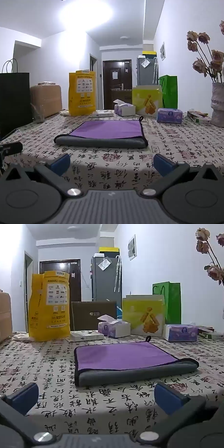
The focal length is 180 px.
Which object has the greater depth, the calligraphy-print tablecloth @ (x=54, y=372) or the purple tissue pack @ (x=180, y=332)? purple tissue pack
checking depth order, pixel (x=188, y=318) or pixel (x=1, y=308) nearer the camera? pixel (x=1, y=308)
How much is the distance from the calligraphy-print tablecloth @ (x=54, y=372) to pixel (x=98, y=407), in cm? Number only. 18.6
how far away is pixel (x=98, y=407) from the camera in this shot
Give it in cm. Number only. 27.2
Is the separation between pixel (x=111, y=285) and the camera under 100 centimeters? no
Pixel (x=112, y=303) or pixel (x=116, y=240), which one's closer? pixel (x=112, y=303)
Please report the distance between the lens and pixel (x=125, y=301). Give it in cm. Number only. 89.0
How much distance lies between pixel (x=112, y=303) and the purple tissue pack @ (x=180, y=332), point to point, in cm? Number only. 95.2
